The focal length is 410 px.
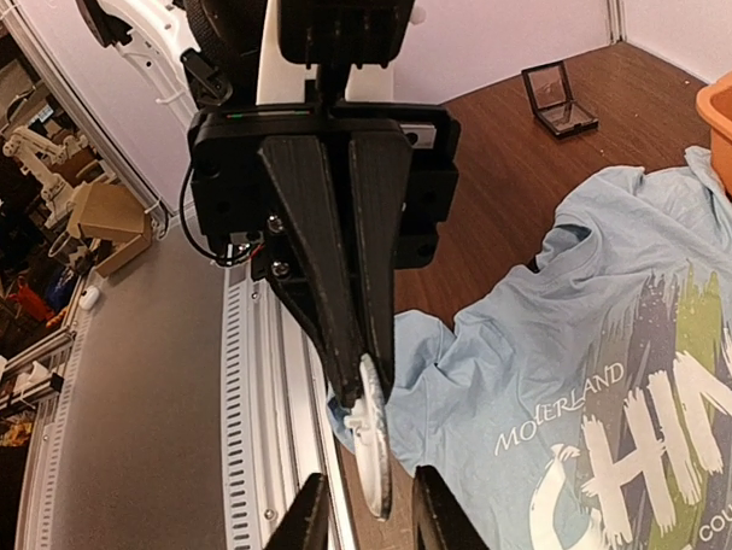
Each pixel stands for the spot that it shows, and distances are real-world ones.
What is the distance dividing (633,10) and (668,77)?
0.207m

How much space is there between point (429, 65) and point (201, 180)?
63.5 cm

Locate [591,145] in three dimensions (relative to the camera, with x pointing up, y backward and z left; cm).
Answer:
(17.0, -46.6, -29.8)

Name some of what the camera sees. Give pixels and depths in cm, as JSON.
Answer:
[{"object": "pale round disc", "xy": [372, 451], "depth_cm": 8.6}]

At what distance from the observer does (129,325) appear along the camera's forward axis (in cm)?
58.9

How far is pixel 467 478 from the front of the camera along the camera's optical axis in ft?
0.934

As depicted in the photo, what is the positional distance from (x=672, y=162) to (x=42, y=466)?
0.997m

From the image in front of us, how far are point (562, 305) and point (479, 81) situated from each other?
0.535 metres

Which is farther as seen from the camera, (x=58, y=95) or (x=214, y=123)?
(x=58, y=95)

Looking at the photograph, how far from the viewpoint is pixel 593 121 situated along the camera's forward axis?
0.479 metres

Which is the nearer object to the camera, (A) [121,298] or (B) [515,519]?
(B) [515,519]

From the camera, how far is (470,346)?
1.064ft

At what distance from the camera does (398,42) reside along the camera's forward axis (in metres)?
0.100

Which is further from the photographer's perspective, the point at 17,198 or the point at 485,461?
the point at 17,198

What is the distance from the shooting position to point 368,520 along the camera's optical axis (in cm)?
29.5

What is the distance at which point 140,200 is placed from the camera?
71.8 cm

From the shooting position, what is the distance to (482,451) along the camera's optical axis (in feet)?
0.972

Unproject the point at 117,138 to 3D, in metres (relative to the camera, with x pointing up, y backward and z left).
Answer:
(0.249, -0.627, 0.456)
